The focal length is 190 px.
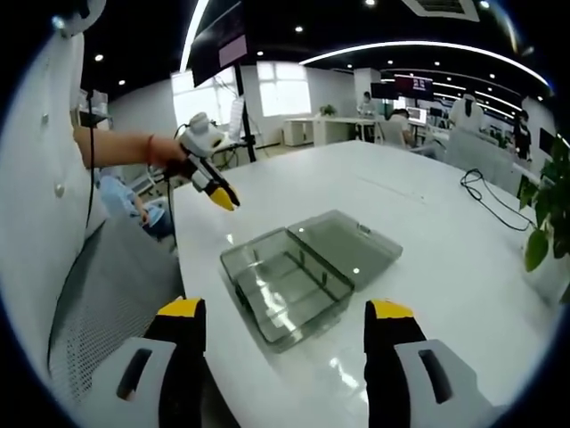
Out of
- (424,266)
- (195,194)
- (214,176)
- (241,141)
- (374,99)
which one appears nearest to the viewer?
(424,266)

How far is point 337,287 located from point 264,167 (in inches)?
26.60

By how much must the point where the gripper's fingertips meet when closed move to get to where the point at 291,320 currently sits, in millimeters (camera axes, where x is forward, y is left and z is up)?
(88, -4, -67)

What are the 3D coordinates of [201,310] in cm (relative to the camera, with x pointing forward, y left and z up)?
(13.4, 7.1, -7.8)

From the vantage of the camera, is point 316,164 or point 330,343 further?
point 316,164

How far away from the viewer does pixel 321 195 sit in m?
0.503

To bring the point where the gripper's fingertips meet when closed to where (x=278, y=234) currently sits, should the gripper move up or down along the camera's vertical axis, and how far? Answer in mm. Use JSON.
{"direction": "up", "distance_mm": 34}

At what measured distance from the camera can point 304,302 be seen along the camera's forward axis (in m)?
0.236

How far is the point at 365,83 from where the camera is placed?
4.196 m

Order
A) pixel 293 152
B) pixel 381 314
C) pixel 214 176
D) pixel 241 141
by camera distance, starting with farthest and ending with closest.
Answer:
pixel 293 152 → pixel 241 141 → pixel 214 176 → pixel 381 314

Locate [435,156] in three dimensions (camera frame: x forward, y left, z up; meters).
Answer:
(1.654, -1.823, 0.749)

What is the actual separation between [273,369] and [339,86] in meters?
6.993

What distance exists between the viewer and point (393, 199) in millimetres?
445

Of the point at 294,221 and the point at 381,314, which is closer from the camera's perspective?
the point at 381,314

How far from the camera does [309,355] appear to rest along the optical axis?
6.76 inches

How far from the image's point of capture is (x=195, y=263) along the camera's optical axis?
32.4 centimetres

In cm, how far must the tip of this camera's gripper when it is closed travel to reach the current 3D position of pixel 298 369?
10.9

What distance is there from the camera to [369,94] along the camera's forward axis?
132.34 inches

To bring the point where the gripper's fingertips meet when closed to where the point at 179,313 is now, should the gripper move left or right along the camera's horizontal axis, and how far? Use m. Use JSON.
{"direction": "left", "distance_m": 0.087}

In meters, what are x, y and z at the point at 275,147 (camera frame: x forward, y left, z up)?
(4.837, 0.269, 1.905)

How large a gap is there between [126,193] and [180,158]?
106.0cm

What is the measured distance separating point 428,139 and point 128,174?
4.241 metres

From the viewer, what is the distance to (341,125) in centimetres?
372.9

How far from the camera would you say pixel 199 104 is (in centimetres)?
380.1

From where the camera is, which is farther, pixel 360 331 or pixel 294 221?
pixel 294 221

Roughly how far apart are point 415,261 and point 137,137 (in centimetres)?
56.4

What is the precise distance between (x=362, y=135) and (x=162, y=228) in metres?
3.900
